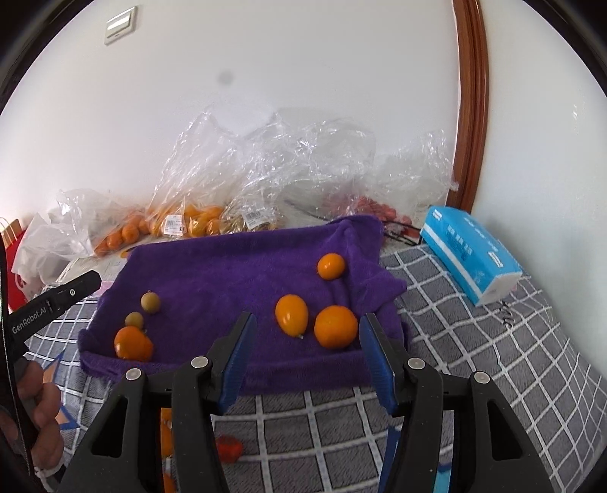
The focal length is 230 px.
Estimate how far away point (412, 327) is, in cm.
21.6
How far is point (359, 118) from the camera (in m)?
0.41
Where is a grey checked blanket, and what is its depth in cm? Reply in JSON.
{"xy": [474, 360], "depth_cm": 17.4}
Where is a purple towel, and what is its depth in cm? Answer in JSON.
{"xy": [228, 266], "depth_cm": 31.2}
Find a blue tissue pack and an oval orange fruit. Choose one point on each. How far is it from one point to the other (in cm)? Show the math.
Blue tissue pack: at (470, 254), depth ≈ 24.0 cm
Oval orange fruit: at (290, 315), depth ≈ 21.6 cm
Gap in the image plane ≈ 22.6 cm
Depth gap = 24.0 - 21.6 = 2.4 cm
Total distance = √(gap in the image plane² + depth gap²) = √(22.6² + 2.4²) = 22.7 cm
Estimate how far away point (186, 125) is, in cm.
36.4
